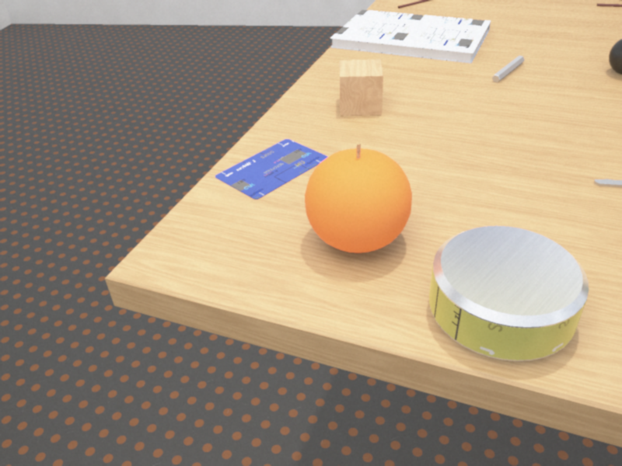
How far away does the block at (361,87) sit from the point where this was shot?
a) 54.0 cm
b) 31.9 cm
a)
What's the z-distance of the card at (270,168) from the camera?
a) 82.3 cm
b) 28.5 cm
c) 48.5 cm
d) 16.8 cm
c)
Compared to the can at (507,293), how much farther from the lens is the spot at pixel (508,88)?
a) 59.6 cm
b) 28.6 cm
b)
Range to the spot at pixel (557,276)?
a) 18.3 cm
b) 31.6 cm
b)
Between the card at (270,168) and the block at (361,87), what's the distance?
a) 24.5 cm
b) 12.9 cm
b)
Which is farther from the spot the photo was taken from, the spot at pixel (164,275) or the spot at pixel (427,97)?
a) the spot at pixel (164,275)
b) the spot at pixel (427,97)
b)
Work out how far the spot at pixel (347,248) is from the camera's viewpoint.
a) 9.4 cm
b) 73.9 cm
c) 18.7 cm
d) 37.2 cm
d)
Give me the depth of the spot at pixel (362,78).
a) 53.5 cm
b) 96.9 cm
a)
